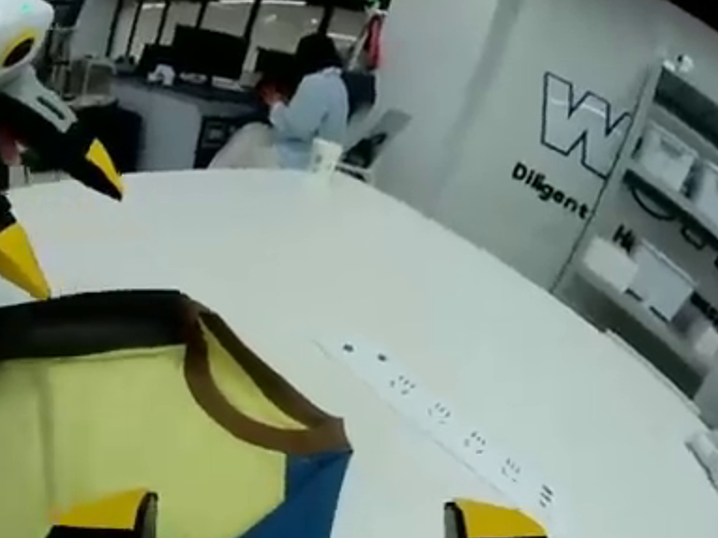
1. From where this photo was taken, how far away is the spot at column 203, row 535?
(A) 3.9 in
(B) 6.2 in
(B)
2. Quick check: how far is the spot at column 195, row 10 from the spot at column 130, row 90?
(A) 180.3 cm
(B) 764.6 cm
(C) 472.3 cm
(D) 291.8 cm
(D)
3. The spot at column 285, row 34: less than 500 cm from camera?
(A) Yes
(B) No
(A)
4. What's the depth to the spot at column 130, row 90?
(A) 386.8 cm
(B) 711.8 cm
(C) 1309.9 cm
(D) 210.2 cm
(D)
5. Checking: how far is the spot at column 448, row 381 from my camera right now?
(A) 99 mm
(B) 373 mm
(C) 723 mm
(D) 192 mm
(B)
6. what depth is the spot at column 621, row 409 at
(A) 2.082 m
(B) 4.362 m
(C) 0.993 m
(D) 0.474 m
(D)
